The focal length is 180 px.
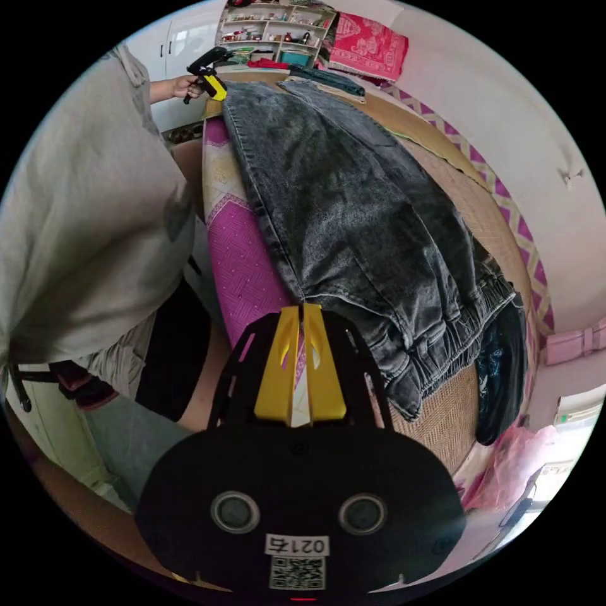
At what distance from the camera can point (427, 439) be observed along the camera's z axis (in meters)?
0.282
